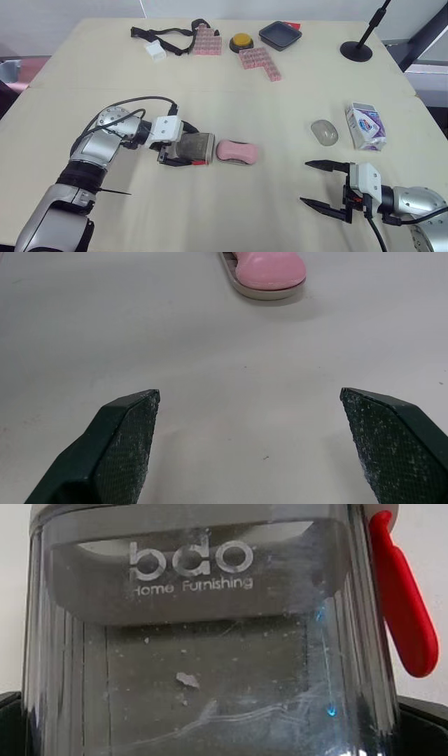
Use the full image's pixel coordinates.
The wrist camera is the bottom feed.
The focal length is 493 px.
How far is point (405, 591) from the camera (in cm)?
9.3
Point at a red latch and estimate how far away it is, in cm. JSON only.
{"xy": [404, 608], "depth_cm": 9.4}
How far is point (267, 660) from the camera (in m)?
0.084
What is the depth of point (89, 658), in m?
0.088
